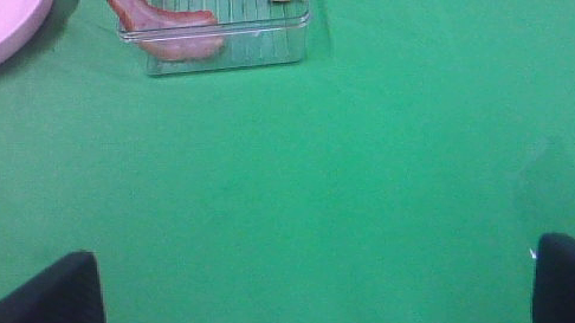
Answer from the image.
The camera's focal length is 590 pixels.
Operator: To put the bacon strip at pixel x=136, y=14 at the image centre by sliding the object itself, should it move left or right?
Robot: right
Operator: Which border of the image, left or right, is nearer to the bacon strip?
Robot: left
